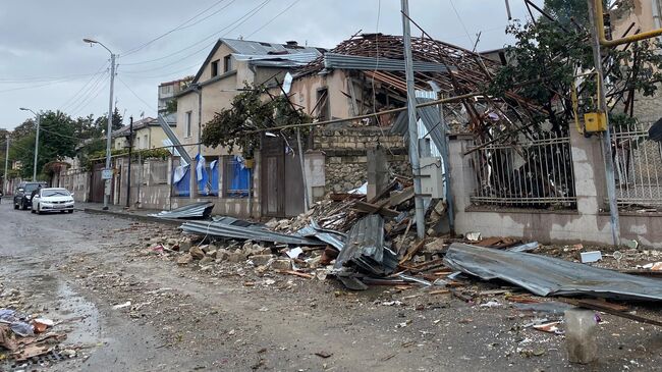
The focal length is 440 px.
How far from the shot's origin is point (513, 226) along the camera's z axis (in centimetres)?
861

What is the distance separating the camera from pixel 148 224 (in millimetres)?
18297

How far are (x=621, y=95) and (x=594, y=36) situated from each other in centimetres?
206

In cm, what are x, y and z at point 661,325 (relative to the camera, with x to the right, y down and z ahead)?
(301, 127, 398)

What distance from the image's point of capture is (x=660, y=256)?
21.9 feet

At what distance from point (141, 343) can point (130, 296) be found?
2525mm

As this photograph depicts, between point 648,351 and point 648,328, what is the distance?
650 mm

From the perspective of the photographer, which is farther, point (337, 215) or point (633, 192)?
point (337, 215)

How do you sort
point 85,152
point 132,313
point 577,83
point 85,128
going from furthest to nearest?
point 85,128 > point 85,152 > point 577,83 > point 132,313

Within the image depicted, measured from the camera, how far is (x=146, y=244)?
12.8 metres

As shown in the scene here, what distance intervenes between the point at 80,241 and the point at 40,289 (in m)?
6.79

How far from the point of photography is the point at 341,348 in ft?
15.0

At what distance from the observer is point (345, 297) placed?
21.9 feet

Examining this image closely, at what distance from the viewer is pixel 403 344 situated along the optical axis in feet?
14.9

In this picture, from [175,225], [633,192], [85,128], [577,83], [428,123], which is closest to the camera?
[633,192]

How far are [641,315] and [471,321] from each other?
1778 mm

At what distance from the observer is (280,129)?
1512cm

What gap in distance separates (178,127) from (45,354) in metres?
29.1

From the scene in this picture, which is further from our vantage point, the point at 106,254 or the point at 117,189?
the point at 117,189

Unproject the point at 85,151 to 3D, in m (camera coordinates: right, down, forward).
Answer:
(-28.61, -4.03, 50.88)

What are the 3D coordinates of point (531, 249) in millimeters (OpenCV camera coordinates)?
(3618, 1142, 7906)

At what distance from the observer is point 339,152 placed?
599 inches
